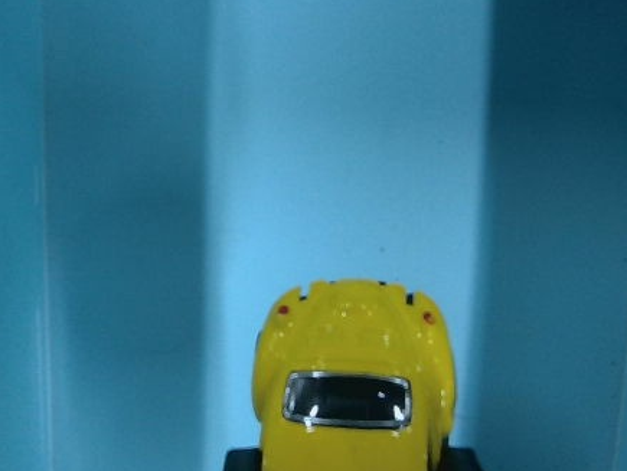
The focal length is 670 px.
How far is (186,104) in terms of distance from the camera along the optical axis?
239 mm

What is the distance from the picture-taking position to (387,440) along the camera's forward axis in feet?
0.462

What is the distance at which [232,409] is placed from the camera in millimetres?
259

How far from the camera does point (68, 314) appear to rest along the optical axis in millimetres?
251

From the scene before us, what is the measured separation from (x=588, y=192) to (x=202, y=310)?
0.151m

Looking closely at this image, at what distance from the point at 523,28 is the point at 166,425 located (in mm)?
200

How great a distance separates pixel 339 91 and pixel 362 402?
0.133 metres

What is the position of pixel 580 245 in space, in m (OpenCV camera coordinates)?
(0.100, 0.004, 0.251)

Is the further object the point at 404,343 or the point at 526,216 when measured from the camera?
the point at 526,216

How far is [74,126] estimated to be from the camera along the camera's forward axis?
239 millimetres

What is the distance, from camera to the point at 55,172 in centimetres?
24.1

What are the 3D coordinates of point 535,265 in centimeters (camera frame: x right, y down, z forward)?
(8.4, 1.1, 25.2)

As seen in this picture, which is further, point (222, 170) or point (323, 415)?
point (222, 170)

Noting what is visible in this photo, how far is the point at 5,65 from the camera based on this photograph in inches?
8.44

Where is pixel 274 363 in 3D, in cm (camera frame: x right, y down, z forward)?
(-0.9, 2.9, 15.1)

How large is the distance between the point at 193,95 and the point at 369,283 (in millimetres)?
112

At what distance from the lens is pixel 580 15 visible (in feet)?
0.776

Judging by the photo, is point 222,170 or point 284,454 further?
point 222,170

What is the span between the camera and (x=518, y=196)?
0.248 m

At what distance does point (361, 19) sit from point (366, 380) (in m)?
0.144

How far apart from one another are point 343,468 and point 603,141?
6.58 inches
